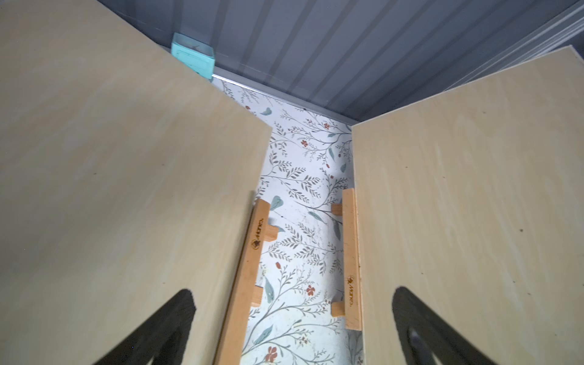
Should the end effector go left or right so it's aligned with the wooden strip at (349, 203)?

right

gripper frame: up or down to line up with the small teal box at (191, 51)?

up

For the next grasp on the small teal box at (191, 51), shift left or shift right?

left

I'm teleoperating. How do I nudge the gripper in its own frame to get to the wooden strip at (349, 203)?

9.7 cm to the right, 9.6 cm down, 22.9 cm forward

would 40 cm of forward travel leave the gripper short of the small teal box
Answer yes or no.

no

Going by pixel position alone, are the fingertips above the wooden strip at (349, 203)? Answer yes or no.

no

